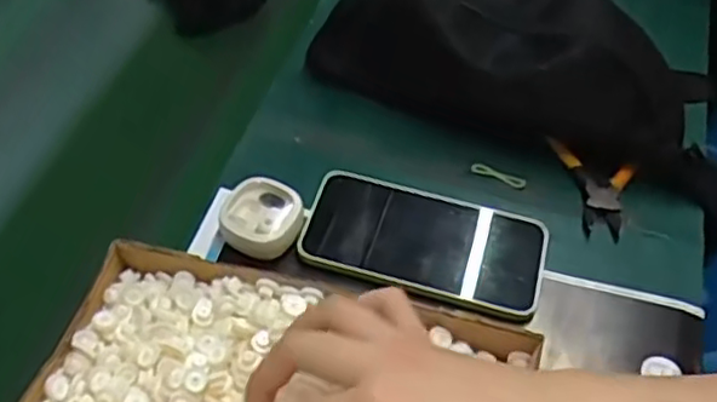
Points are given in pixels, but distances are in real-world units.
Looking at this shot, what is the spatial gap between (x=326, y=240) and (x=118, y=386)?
160mm

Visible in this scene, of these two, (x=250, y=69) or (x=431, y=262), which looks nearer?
(x=431, y=262)

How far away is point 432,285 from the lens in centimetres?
46.8

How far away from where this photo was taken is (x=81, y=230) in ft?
2.41

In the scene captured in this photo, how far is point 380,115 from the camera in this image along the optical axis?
1.873 ft

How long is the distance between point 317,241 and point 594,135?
8.42 inches

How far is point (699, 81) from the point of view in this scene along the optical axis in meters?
0.58

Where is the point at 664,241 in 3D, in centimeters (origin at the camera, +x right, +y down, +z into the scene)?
(21.3, 2.8, 50.8)

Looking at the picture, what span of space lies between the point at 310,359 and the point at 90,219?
473mm

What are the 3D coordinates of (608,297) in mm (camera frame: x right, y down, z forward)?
(163, 63, 478)

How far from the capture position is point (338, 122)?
57.3 centimetres

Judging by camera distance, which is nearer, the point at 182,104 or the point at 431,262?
the point at 431,262

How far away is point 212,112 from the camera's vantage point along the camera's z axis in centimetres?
72.5

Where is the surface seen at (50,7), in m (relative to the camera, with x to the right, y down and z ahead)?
(-0.367, -0.230, 0.871)

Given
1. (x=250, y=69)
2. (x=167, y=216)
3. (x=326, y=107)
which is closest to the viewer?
(x=326, y=107)

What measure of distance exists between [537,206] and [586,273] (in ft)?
0.19

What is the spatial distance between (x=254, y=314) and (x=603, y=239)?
25.0cm

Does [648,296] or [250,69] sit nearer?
[648,296]

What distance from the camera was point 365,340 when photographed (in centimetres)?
34.6

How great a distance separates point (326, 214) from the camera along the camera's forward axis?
491 millimetres

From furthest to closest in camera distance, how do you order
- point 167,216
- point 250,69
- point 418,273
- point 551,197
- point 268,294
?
point 167,216 → point 250,69 → point 551,197 → point 418,273 → point 268,294

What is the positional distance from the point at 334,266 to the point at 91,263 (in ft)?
1.25

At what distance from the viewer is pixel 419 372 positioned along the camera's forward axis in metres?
0.33
